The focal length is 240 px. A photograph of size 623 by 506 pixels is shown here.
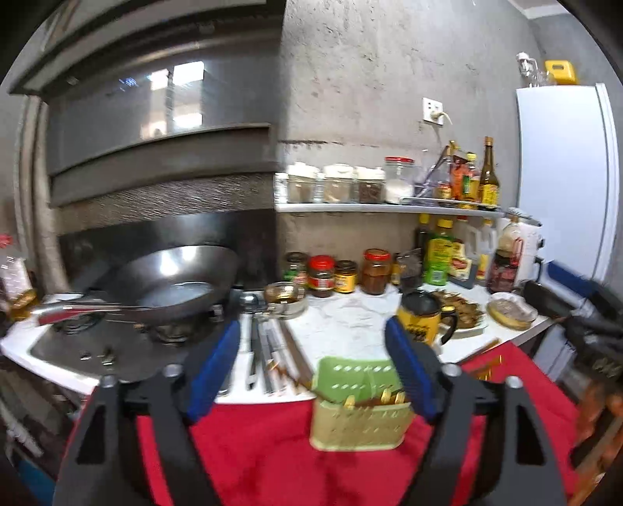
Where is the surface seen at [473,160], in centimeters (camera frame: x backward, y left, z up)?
(-60.8, -53.9, 33.7)

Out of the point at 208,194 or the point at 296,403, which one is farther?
the point at 208,194

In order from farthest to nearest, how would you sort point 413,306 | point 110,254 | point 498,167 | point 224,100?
point 498,167
point 110,254
point 224,100
point 413,306

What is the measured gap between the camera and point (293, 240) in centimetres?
72.7

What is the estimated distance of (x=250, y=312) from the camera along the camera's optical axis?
2.065 ft

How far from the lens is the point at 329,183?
59.0cm

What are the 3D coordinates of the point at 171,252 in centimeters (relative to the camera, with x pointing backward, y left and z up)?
(-62.4, 41.1, 2.9)

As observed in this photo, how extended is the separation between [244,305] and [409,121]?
0.768 metres

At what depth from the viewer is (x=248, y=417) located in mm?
328

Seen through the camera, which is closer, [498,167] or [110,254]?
[110,254]

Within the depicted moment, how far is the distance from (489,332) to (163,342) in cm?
84.2

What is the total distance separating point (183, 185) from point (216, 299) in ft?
1.237

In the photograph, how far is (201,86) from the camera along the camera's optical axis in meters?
0.462

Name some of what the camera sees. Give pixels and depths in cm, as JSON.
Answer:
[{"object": "red cloth", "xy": [272, 447], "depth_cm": 27.8}]

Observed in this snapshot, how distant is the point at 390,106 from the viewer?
0.610 m

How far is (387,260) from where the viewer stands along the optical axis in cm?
70.8

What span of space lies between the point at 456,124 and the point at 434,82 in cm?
17.7

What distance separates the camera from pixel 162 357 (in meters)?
0.423
